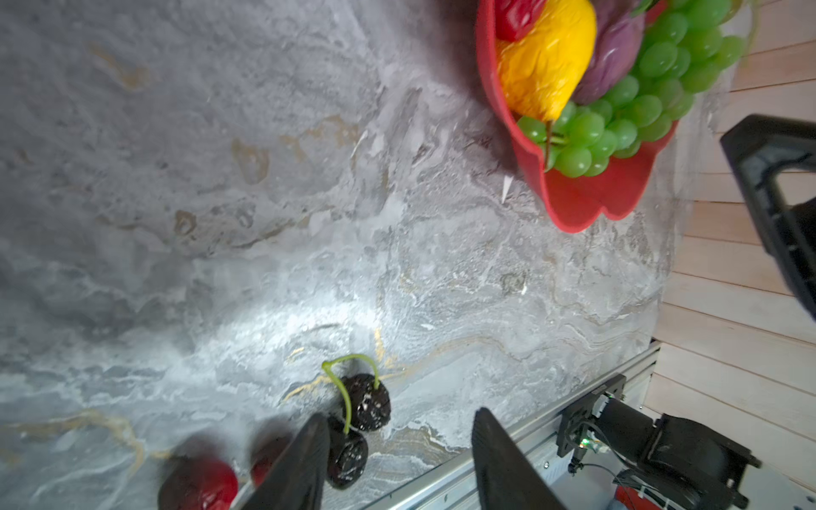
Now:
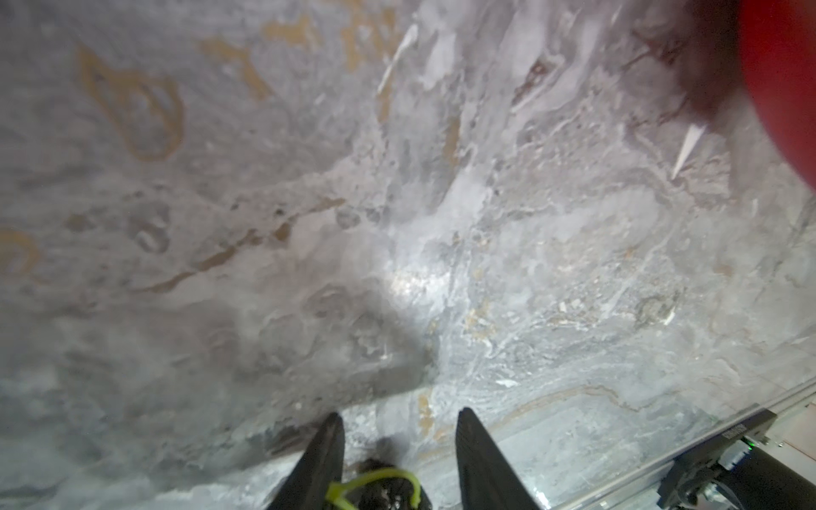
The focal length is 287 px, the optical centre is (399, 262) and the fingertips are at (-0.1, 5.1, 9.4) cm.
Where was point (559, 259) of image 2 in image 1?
[448, 245]
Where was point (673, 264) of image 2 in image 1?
[516, 253]
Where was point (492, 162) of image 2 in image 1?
[405, 190]
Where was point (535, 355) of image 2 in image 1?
[443, 308]
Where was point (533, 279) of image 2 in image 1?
[435, 256]
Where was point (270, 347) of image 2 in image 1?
[293, 286]
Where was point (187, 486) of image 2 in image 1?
[235, 381]
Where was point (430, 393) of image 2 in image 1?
[381, 328]
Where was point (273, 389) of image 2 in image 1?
[292, 314]
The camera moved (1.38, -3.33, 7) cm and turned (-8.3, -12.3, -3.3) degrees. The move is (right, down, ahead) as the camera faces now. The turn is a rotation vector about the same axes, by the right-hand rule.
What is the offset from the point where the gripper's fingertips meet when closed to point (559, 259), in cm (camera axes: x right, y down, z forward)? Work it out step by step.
In image 1: (448, 245)
Lens distortion: small
With the camera's turn undone = (448, 245) rotated by (8.3, 12.3, 3.3) degrees = (519, 205)
Disparity in y = 205 − 259 = -54 px
Pixels from centre = 205 − 262 = -57 px
Depth = (focal length × move down − pixels from centre × move ahead) / disparity = (287 × (-3.33) − (-57) × 7) / (-54) = (-955.71 − (-399)) / (-54) = -556.71 / (-54) = 10.3 cm
Right of the camera = (x − centre x) × depth / focal length = (559 − 399) × 10.3 / 287 = 5.7 cm
Down from the camera = (y − centre y) × depth / focal length = (259 − 262) × 10.3 / 287 = -0.1 cm
From the fingertips = (right, down, depth) − fingertips = (5.7, -0.1, 10.3) − (-0.1, 5.1, 9.4) = (5.8, -5.2, 0.9) cm
Would closing now pinch that exact spot? no
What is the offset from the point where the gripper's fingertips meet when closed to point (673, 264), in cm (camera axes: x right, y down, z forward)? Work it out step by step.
In image 1: (516, 253)
Lens distortion: small
With the camera's turn undone = (516, 253) rotated by (8.3, 12.3, 3.3) degrees = (600, 217)
Disparity in x = 600 − 673 = -73 px
Pixels from centre = 600 − 399 = 201 px
Depth = (focal length × move right − pixels from centre × move ahead) / disparity = (287 × 1.38 − 201 × 7) / (-73) = (396.06 − 1407) / (-73) = -1010.94 / (-73) = 13.8 cm
Right of the camera ≈ 13.3 cm
Down from the camera ≈ 0.0 cm
From the fingertips = (right, down, depth) − fingertips = (13.3, 0.0, 13.8) − (-0.1, 5.1, 9.4) = (13.4, -5.1, 4.4) cm
Would closing now pinch that exact spot? no
